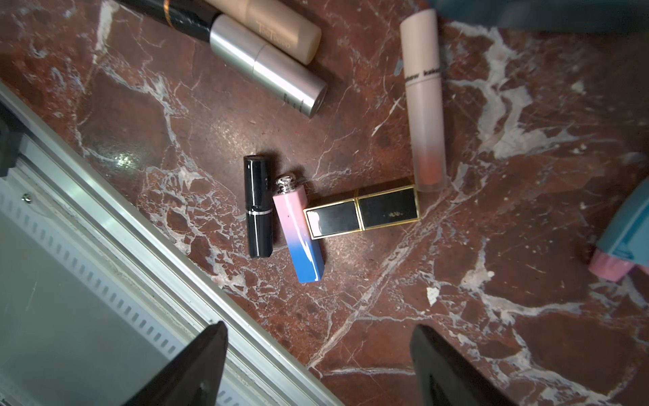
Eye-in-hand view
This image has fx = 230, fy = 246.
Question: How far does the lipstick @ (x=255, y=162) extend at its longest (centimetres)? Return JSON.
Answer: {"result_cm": 7.4}

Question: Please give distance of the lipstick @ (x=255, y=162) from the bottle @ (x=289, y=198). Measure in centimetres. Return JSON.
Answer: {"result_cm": 3.3}

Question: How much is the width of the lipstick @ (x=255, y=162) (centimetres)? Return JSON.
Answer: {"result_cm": 1.9}

